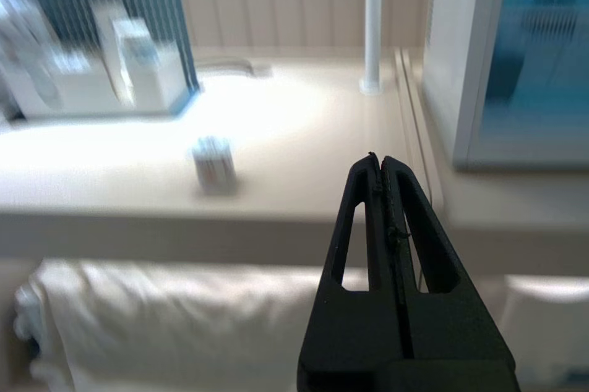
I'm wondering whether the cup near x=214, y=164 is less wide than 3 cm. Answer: Nope
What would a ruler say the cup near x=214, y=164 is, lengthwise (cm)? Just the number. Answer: 8.0
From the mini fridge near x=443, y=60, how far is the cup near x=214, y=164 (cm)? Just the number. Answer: 37.6
